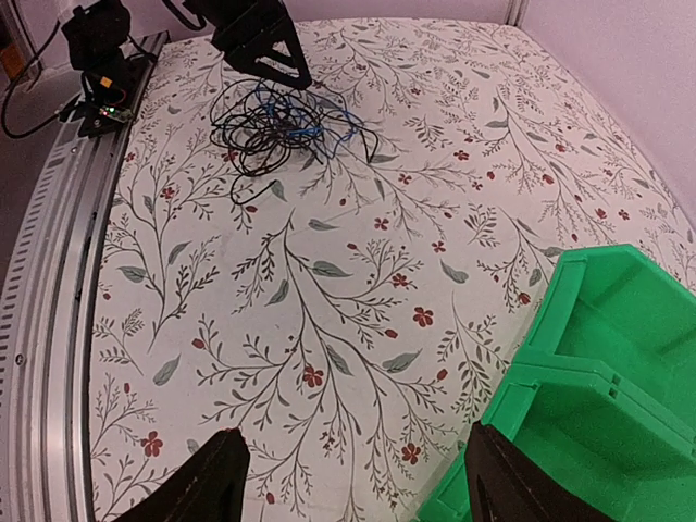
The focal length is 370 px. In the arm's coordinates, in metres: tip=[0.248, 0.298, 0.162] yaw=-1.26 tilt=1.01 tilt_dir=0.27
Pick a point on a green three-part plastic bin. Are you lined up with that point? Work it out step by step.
Green three-part plastic bin: pixel (595, 397)
Going straight down, the gripper lands at: (342, 460)
Gap right in the picture: about 0.149 m
Gap up in the picture: about 0.016 m
Picture right, in the arm's axes = (cos(yaw), sin(yaw)) = (cos(-1.26), sin(-1.26)) = (0.306, -0.952)
Picture up, in the arm's axes = (-sin(yaw), cos(yaw)) = (0.952, 0.306)
Move = gap right * picture right + gap up * picture up = 0.149 * (0.306, -0.952) + 0.016 * (0.952, 0.306) = (0.061, -0.137) m
New position = tip + move = (0.248, 0.298) + (0.061, -0.137) = (0.309, 0.161) m
Length of the move = sqrt(0.061^2 + (-0.137)^2) = 0.150 m
Lined up (within 0.02 m)? 0.150 >= 0.02, so no
